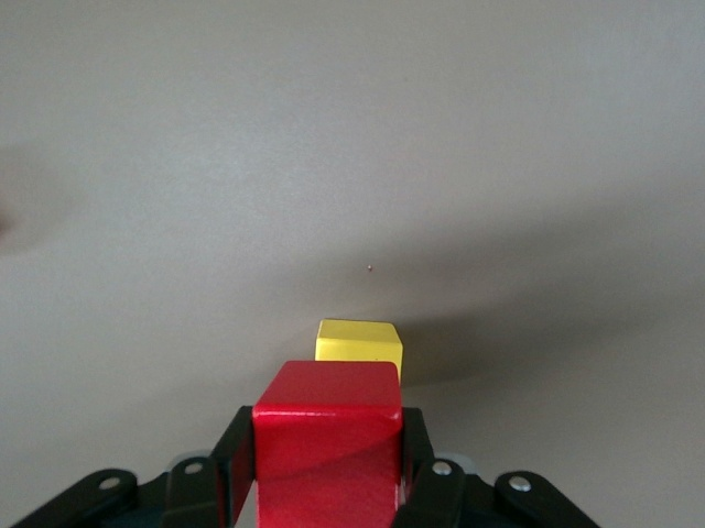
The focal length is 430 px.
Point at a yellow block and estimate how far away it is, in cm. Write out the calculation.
Pixel: (344, 340)
Endpoints: (319, 334), (401, 352)
Size in the image = sqrt((401 - 319)^2 + (352 - 334)^2) = 84 px
Physical size ≈ 5.1 cm
Depth = focal length * physical size / size in the image = 430 * 5.1 / 84 = 26.1 cm
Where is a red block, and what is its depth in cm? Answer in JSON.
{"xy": [326, 417], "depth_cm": 14.0}
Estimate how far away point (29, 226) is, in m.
0.277
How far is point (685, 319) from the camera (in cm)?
29.8
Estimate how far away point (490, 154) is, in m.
0.280
